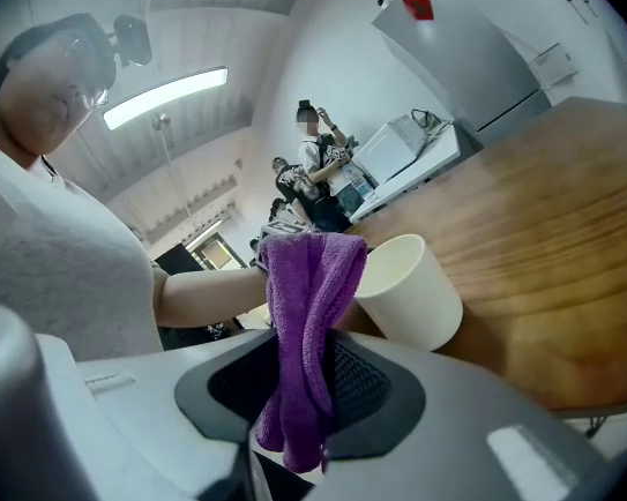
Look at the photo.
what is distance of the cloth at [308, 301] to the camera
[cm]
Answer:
Close to 9.7 cm.
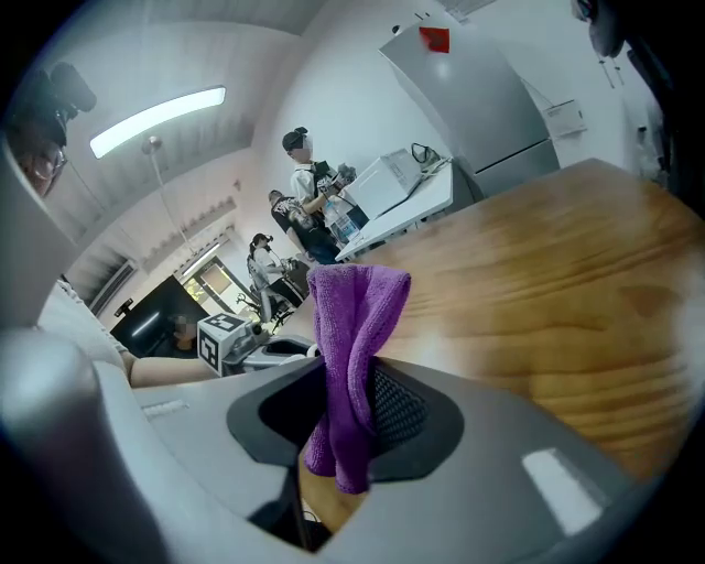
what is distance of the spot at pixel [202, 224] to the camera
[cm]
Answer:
Close to 291.5 cm.
